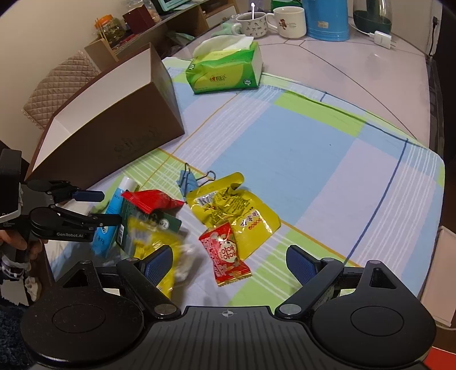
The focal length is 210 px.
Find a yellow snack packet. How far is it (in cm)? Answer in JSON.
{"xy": [217, 202], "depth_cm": 25.1}
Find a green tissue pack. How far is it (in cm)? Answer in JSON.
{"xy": [219, 70], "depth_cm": 33.0}
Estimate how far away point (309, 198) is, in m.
0.244
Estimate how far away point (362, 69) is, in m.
0.323
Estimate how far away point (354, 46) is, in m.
0.365
